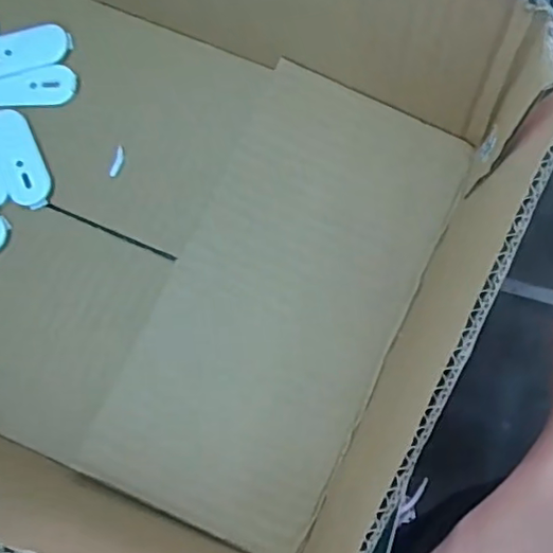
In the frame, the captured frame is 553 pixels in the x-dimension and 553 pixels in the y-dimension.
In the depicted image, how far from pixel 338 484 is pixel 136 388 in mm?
91

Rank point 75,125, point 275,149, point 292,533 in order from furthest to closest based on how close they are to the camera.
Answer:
point 75,125 → point 275,149 → point 292,533

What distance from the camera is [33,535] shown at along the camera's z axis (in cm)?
20.0

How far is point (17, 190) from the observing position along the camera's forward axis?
1.010 feet

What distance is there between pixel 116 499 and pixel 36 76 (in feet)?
0.651

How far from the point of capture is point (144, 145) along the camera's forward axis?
0.306 meters

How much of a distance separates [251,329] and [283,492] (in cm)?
6.7

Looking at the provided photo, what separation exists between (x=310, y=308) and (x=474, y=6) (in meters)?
0.129

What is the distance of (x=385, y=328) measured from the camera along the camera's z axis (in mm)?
267

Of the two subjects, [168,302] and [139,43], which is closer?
[168,302]

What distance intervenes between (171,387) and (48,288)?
7.5cm

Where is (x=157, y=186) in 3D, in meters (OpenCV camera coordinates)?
(-0.053, -0.040, 0.295)

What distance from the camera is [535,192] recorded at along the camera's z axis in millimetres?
193

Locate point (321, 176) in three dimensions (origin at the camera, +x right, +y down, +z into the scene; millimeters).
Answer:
(20, -43, 278)

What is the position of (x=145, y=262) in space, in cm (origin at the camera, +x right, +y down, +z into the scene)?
(-5.7, -0.6, 28.7)

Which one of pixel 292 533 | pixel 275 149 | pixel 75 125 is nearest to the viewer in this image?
pixel 292 533

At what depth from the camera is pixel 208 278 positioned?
0.898 ft

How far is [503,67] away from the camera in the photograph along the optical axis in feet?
0.761

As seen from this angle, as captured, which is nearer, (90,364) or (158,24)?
(90,364)

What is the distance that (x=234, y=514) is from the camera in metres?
0.257

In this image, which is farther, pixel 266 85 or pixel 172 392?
pixel 266 85

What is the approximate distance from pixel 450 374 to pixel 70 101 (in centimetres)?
22.5

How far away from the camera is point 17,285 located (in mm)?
297
